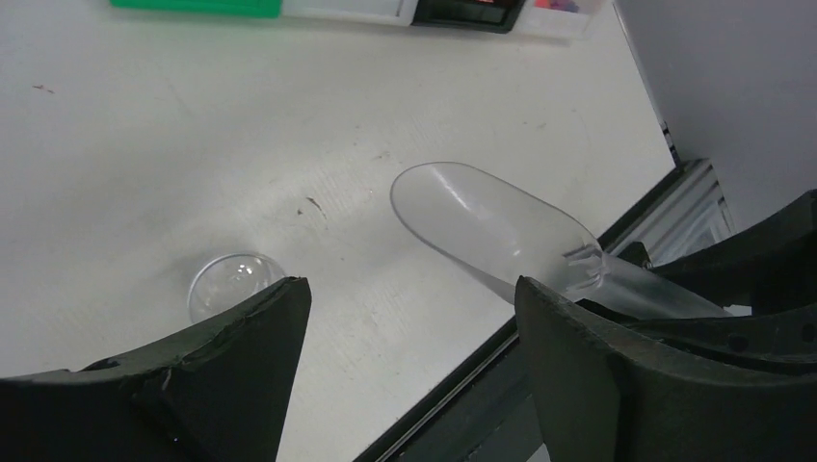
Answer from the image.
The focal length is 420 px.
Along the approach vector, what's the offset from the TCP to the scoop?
About 6.0 centimeters
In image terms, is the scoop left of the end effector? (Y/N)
N
